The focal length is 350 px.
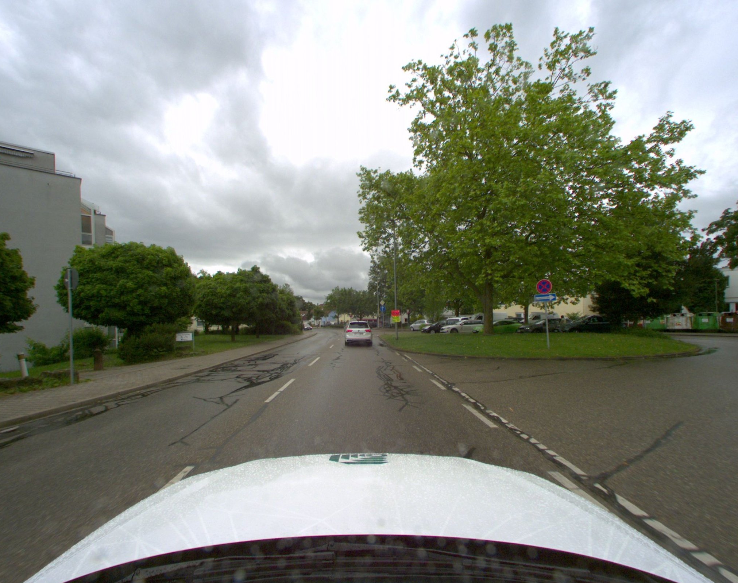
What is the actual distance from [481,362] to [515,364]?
1334 mm

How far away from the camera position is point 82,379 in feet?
32.1

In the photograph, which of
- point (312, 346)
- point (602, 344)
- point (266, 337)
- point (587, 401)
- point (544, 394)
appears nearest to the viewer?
point (587, 401)

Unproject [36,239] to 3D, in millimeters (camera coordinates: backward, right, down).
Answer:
(-20803, -20160, -3063)

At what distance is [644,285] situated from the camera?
60.5 ft

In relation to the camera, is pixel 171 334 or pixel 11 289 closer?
pixel 11 289

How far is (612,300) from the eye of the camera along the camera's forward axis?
69.9ft

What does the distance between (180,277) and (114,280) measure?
306 centimetres

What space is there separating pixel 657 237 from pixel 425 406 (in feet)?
60.8

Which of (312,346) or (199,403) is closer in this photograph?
(199,403)

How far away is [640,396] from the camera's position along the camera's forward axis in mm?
7268

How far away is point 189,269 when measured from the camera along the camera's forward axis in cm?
1931

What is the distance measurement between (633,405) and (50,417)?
1086cm

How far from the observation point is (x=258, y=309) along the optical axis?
26535 millimetres

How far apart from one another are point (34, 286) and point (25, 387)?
4.56 meters

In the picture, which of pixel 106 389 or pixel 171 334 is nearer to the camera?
pixel 106 389

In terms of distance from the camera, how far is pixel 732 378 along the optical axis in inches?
365

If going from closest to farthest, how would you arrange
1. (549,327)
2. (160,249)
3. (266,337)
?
1. (160,249)
2. (549,327)
3. (266,337)

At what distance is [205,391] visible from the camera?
27.0 ft

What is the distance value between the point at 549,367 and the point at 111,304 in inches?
740

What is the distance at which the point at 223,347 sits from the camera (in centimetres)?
2082

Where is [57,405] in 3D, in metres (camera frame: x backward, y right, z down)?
(-6.85, -6.44, 2.33)

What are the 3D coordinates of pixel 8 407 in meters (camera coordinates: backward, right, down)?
(-6.69, -7.32, 2.32)
